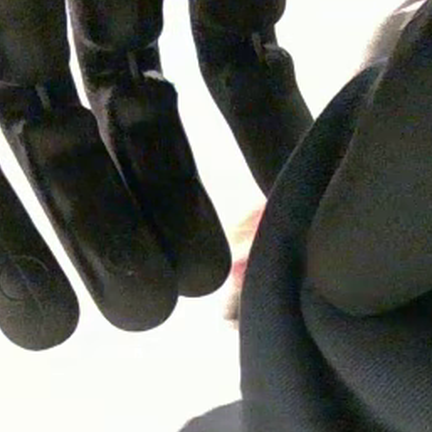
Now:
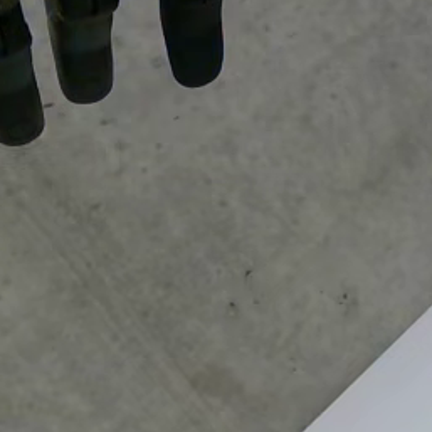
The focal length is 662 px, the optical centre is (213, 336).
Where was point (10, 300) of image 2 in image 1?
out of view
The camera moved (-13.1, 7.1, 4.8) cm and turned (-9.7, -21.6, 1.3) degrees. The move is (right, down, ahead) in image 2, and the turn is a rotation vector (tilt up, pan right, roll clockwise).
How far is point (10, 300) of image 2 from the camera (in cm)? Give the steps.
Same point in image 1: out of view, so can't triangulate
Depth by eye ~ 62.9 cm
